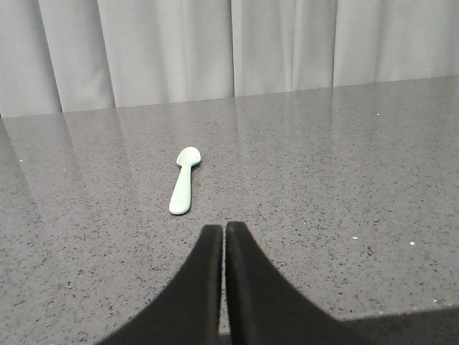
Would the gripper have to move left or right to meet the spoon? Answer: left
